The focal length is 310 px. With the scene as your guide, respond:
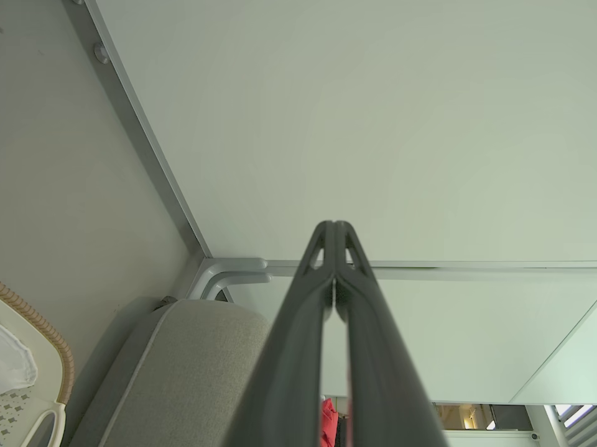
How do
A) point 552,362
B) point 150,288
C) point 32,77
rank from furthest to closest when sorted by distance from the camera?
point 552,362, point 150,288, point 32,77

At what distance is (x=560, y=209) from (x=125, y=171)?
3.196ft

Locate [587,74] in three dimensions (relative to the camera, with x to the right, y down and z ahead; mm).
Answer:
(480, -248, 440)

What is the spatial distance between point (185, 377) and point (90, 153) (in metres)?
0.45

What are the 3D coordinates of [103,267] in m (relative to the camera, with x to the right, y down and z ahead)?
(-0.388, 0.087, 0.635)

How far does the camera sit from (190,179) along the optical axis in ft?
2.39

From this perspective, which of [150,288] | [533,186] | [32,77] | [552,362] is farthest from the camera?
[552,362]

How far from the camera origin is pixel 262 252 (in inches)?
34.68

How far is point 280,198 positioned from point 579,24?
62.5 cm

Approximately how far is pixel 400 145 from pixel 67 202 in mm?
623

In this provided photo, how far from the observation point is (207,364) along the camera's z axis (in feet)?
1.83

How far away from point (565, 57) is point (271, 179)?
0.58m

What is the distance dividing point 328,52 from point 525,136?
40.1 centimetres

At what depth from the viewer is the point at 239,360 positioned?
56.9cm

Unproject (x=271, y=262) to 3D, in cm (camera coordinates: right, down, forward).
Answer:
(-7.7, 11.5, 90.5)

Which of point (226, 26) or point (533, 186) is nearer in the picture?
point (226, 26)

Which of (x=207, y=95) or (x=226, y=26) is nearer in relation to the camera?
(x=226, y=26)

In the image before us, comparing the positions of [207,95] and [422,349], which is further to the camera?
[422,349]

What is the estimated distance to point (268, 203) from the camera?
2.463 ft

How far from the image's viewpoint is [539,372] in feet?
3.70

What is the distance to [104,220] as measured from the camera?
0.64 m

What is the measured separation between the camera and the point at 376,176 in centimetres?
65.0

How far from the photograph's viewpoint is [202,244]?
0.89 metres
